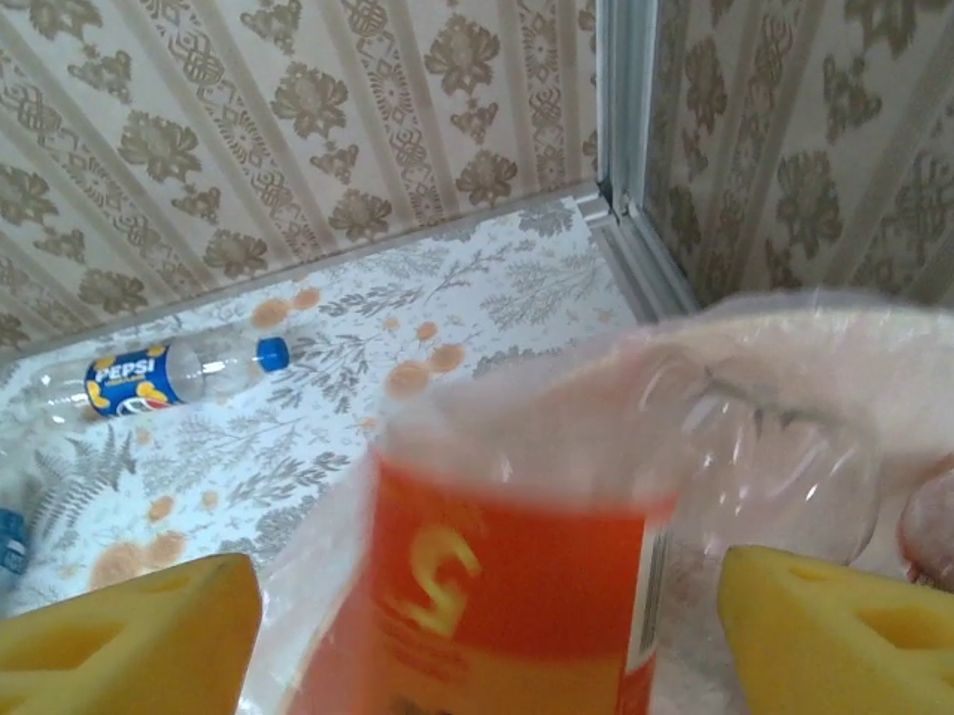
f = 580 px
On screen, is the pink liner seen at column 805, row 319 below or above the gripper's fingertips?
Above.
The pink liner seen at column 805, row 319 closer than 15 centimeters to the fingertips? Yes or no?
Yes.
